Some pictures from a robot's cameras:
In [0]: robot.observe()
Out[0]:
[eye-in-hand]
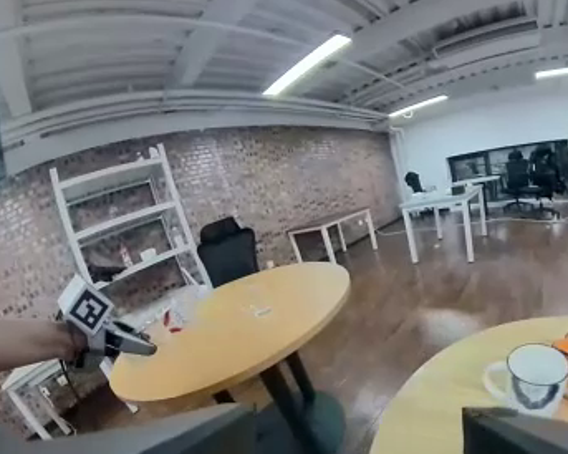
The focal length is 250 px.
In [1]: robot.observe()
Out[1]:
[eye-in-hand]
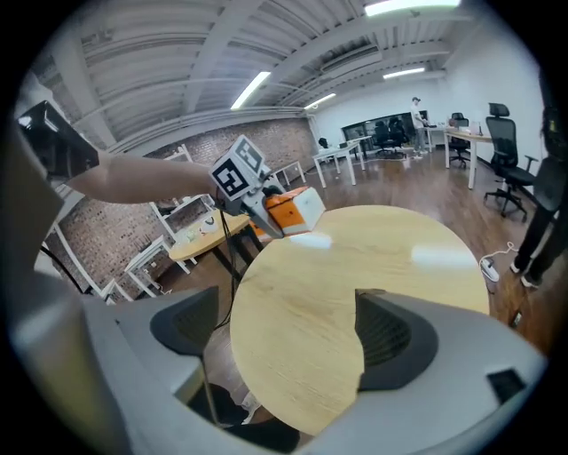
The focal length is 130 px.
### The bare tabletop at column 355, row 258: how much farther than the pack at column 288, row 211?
0.05 m

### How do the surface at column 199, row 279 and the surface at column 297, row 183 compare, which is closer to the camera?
the surface at column 199, row 279

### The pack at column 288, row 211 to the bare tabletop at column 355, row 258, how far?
0.20 m

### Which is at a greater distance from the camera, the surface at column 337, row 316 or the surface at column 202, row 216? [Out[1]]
the surface at column 202, row 216

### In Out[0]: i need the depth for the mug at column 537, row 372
0.15 m

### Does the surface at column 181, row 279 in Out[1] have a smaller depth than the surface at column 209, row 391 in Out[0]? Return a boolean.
false

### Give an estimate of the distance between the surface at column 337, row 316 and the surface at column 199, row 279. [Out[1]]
2.13 m

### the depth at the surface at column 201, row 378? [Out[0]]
0.53 m

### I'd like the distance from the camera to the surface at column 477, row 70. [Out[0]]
3.61 m

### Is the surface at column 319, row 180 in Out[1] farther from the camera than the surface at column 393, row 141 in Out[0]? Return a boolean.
false

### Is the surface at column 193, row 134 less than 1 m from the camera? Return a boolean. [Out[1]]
false

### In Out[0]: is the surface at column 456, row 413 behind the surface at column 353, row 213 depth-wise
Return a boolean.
false

